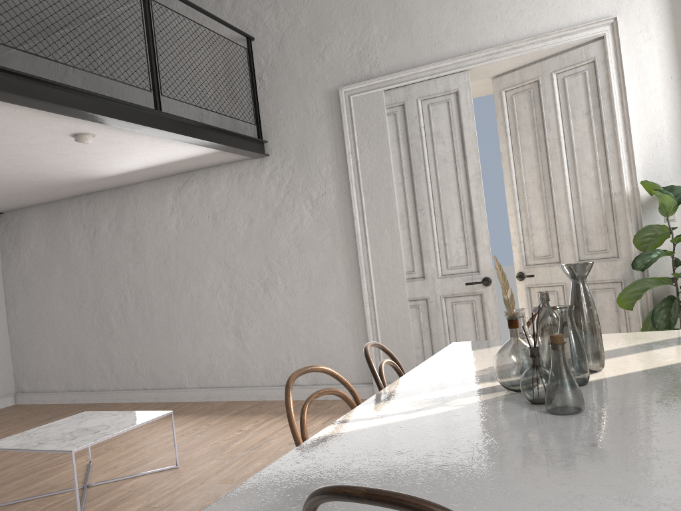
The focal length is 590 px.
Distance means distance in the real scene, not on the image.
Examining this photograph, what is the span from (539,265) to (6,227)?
6499 millimetres

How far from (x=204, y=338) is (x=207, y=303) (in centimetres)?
38

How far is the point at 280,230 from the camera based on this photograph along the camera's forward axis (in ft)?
19.3

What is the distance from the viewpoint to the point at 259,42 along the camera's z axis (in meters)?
5.92

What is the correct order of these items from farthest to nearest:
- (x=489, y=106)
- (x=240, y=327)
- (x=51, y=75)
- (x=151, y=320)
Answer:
1. (x=489, y=106)
2. (x=51, y=75)
3. (x=151, y=320)
4. (x=240, y=327)

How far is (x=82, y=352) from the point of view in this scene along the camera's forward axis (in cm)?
708

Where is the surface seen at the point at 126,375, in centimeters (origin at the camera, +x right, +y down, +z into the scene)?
(-247, 133, 680)

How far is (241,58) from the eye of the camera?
6008 millimetres

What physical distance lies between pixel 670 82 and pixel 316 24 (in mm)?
3107

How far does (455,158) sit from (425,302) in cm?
131

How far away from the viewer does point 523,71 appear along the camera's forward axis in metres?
5.16

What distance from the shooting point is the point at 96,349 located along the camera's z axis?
22.9ft

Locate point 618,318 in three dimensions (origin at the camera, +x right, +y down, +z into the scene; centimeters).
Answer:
(223, 46, 473)

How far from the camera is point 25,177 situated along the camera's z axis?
5670 mm

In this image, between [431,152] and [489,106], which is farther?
[489,106]

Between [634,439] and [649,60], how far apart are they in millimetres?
4068

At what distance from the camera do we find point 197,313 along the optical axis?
20.8ft

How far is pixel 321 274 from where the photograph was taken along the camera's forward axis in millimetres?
5714

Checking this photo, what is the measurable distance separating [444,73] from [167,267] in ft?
11.7

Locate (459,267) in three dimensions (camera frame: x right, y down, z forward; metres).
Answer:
(1.05, 0.06, 5.18)

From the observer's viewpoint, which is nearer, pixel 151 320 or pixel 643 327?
pixel 643 327

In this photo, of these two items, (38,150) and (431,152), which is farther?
(431,152)

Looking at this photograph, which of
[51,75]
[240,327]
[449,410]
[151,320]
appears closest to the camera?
[449,410]
